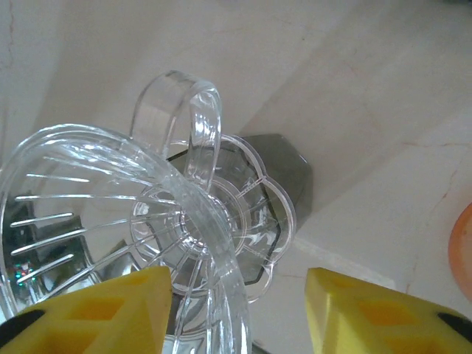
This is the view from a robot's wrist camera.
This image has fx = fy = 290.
Straight-line range from the fingertips to the grey server at pixel (291, 177): 150 mm.
